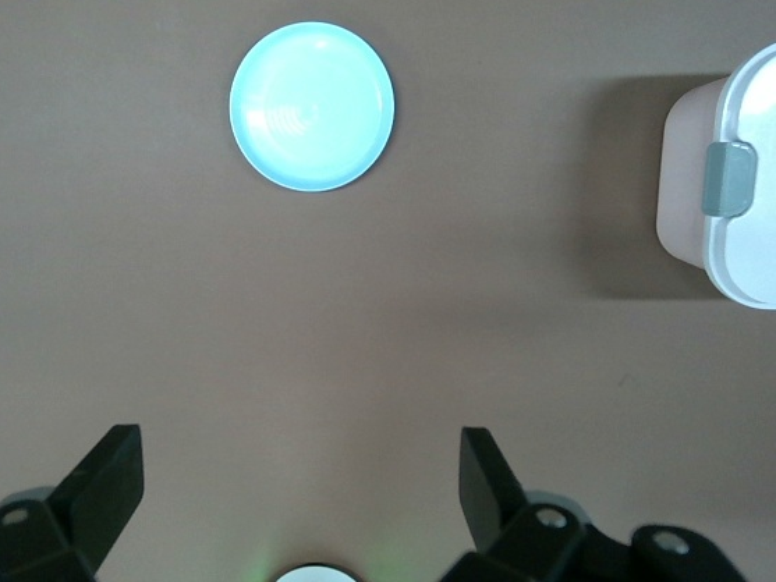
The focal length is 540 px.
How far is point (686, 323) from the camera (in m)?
0.649
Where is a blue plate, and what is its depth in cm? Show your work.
Pixel: (311, 105)
Edge pixels: (312, 22), (312, 191)
Size in the image = 191 - 22 = 169 px
Physical size ~ 18.5 cm
Distance from the camera = focal length * physical size / size in the image = 540 * 18.5 / 169 = 59.1 cm
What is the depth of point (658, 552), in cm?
9.4
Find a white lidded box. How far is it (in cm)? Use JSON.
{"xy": [734, 191], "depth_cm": 46.8}
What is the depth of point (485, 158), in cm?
62.5
